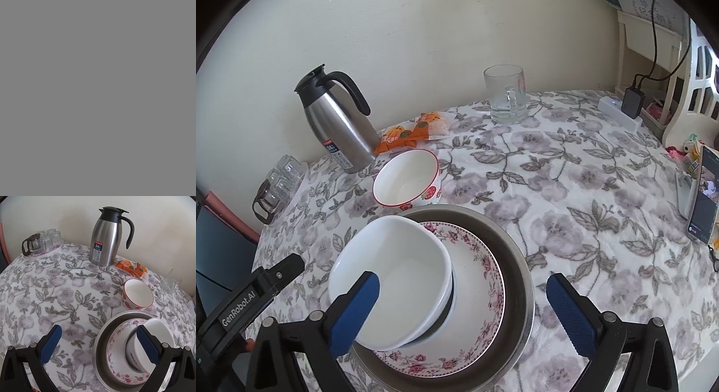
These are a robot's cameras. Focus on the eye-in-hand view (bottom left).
Out of the plain white bowl @ [162, 334] and the red-rimmed strawberry bowl @ [138, 294], which one is the farther away? -> the red-rimmed strawberry bowl
Work out how far the spot at pixel [97, 340] is from the camera's viewpoint. -> 18.1 centimetres
Need depth of the flowered tablecloth @ [53, 294] from the camera. -> 29.2 centimetres
From where the camera is, is the round metal pan @ [106, 325] the more distant one compared to the steel thermos jug @ [108, 236]? -> no
From the plain white bowl @ [162, 334], how far is the round metal pan @ [106, 325]? -> 13.4 centimetres
Need to know the nearer one: the rose-rimmed plate @ [115, 347] or the orange snack packet @ [132, 268]. -> the rose-rimmed plate
Which is the more distant of the spot at pixel [123, 247] and the spot at pixel [111, 335]? -> the spot at pixel [123, 247]
